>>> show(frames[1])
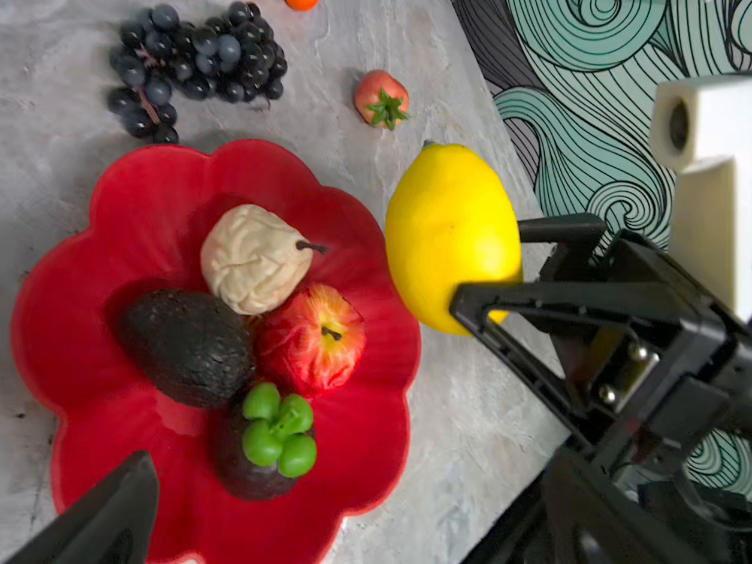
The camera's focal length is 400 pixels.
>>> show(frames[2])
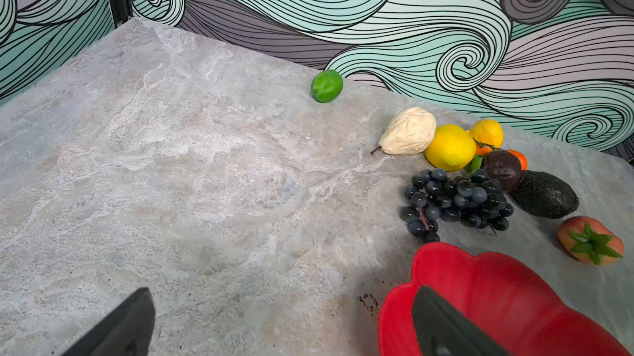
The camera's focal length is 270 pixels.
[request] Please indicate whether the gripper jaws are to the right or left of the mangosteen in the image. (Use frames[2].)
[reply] left
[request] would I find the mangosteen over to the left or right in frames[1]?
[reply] left
